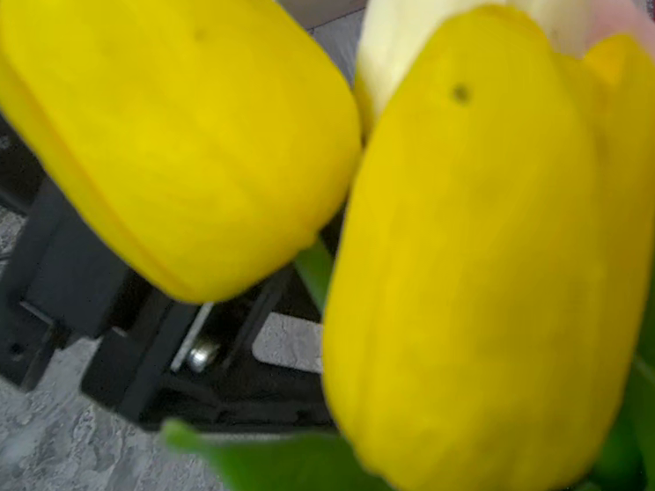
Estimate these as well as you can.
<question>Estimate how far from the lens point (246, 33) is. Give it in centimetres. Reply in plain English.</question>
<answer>Along the camera's viewing axis, point (246, 33) is 7.3 centimetres out.</answer>
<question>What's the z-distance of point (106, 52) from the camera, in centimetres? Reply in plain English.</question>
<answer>Measured from the camera, point (106, 52) is 7.3 centimetres away.</answer>
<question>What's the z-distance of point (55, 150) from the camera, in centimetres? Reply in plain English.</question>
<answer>The picture puts point (55, 150) at a depth of 7.7 centimetres.</answer>
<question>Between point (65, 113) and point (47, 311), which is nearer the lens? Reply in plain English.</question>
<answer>Point (47, 311) and point (65, 113) differ in depth, and the closer of them is point (65, 113).</answer>
